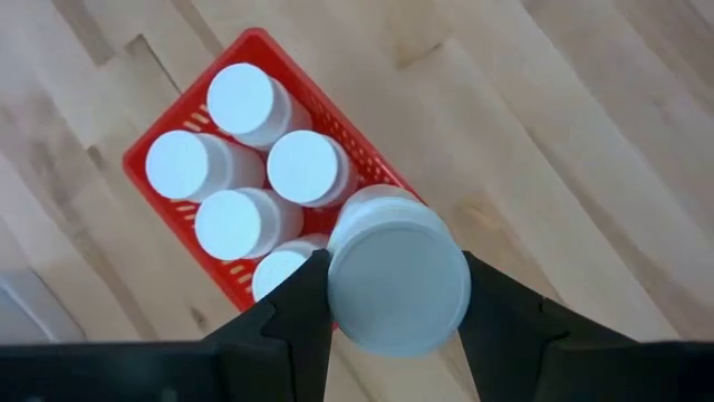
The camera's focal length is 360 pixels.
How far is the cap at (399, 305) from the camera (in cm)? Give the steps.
True size ≈ 3.4 cm
Opposite edges: (399, 222), (399, 355)
Apparent size = 355 - 222 = 133 px
Depth = focal length · true size / apparent size = 360 · 3.4 / 133 = 9.2 cm
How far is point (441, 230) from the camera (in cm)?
8.9
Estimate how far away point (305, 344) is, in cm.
7.1
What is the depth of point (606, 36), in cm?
22.6
